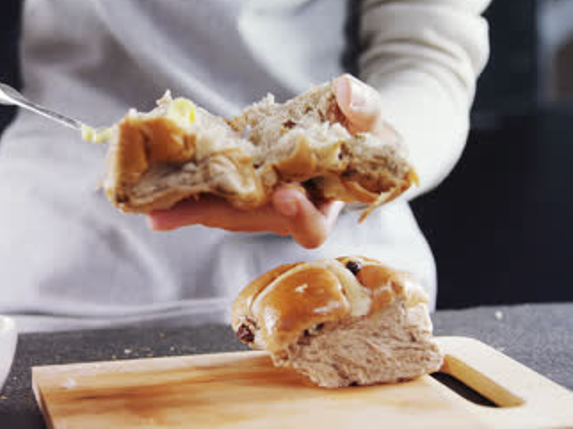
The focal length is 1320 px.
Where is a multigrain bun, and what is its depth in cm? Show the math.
Pixel: (251, 155)
Edge pixels: (109, 155), (404, 155)
Span in the image = 404 - 109 = 295 px
Real span ≈ 14.0 cm
Distance from the camera = focal length × real span / span in the image = 1320 × 14.0 / 295 = 62.6 cm
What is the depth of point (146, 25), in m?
0.875
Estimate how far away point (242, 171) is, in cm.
62.4
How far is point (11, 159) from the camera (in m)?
0.901
